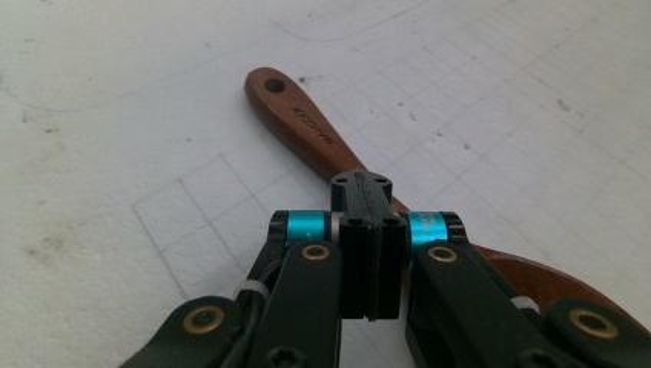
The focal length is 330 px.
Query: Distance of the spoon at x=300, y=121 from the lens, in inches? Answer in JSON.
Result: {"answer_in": 5.5}
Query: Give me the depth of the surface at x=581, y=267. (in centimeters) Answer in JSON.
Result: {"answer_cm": 13.5}
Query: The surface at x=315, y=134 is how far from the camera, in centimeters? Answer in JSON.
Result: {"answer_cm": 13.6}
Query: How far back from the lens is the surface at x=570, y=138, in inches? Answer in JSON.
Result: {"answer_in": 6.8}
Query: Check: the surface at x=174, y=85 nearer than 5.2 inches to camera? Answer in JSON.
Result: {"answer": false}
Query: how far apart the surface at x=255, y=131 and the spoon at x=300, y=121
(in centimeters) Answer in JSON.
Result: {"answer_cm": 2.6}
